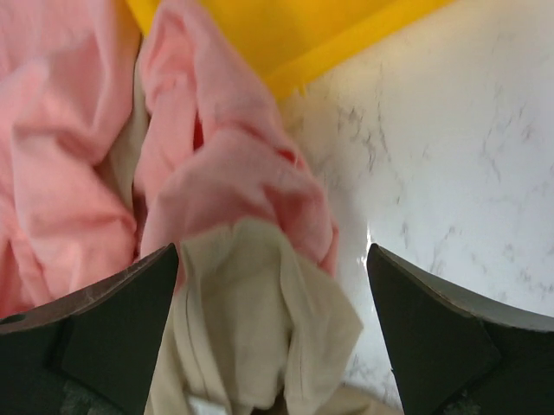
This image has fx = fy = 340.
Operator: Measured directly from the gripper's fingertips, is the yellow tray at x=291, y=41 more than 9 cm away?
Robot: yes
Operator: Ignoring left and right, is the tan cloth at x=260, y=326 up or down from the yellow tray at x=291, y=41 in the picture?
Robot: down
